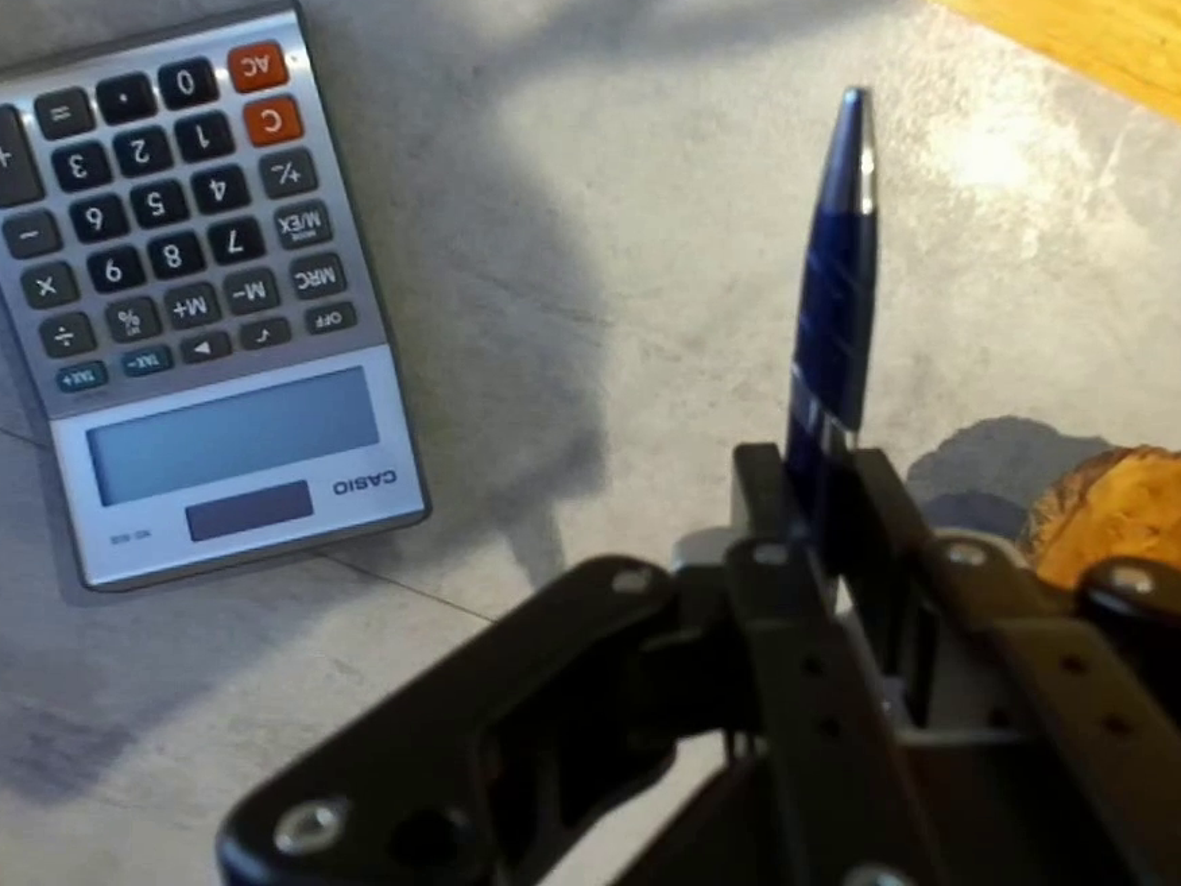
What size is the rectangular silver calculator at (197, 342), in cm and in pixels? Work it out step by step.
True size ≈ 14.3 cm
Edge pixels: (113, 44), (257, 555)
Size in the image = √((257 − 113)² + (555 − 44)²) = 531 px
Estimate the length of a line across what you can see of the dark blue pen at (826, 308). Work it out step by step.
True size ≈ 1.1 cm
Edge pixels: (799, 305), (872, 314)
Size in the image = √((872 − 799)² + (314 − 305)²) = 74 px
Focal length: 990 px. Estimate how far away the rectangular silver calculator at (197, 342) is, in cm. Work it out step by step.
Distance from the camera = focal length × true size / size in the image = 990 × 14.3 / 531 = 26.7 cm
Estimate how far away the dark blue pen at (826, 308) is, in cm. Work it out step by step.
Distance from the camera = focal length × true size / size in the image = 990 × 1.1 / 74 = 14.7 cm
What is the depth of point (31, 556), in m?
0.305
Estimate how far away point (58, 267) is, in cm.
27.0
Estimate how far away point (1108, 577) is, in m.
0.120
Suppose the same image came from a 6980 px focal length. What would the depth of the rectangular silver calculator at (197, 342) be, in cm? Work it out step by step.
Distance from the camera = focal length × true size / size in the image = 6980 × 14.3 / 531 = 188.0 cm
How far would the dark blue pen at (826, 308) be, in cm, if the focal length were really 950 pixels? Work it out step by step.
Distance from the camera = focal length × true size / size in the image = 950 × 1.1 / 74 = 14.1 cm
